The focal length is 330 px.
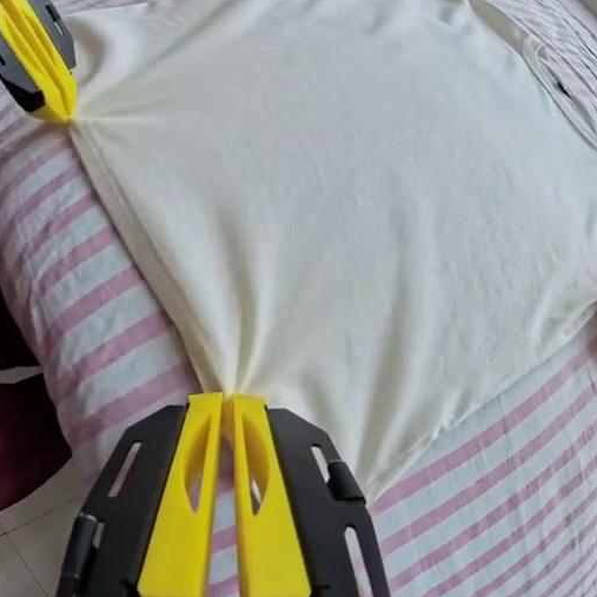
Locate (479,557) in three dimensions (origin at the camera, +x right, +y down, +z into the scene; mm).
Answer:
(162, 188, 193)

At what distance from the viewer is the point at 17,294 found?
187 mm

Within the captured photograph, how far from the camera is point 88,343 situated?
17.1 centimetres

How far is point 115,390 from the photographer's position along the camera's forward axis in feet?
0.547

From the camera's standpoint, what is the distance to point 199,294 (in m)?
0.187

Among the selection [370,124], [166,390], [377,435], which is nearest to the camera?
[166,390]

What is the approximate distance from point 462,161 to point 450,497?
0.831 feet

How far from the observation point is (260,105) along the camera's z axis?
233mm

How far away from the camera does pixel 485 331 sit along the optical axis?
0.227 m

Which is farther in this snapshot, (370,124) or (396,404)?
(370,124)

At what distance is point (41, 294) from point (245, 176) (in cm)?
15.6

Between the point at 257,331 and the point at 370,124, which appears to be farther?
the point at 370,124

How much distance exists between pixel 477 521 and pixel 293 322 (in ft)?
0.684

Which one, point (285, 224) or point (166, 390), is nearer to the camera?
point (166, 390)

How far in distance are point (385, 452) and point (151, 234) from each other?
0.201 meters

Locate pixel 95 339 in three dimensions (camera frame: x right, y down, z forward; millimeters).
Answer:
(-120, 19, 172)

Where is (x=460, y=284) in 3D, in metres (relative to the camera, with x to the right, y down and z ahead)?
(0.114, -0.015, 0.226)

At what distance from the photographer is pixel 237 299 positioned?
0.192m

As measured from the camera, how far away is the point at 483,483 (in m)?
0.208

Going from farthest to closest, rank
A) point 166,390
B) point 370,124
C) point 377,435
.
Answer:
point 370,124
point 377,435
point 166,390

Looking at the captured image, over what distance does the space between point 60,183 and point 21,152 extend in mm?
66

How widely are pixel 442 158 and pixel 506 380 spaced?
172 millimetres

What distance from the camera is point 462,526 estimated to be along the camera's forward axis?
0.197 metres
